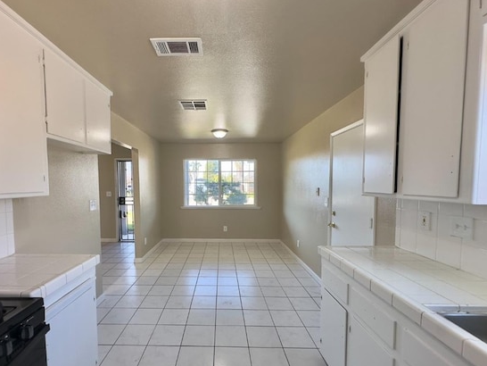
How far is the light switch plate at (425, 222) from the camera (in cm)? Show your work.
Edge pixels: (425, 211), (425, 230)
Actual size ≈ 12.6 cm
Apparent size = 230 - 211 = 19 px
Focal length ≈ 260 px
Depth = focal length × actual size / apparent size = 260 × 12.6 / 19 = 172.4 cm
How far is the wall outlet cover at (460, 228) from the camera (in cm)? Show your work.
Edge pixels: (450, 228), (473, 228)
Actual size ≈ 13.5 cm
Apparent size = 473 - 450 = 23 px
Depth = focal length × actual size / apparent size = 260 × 13.5 / 23 = 152.6 cm
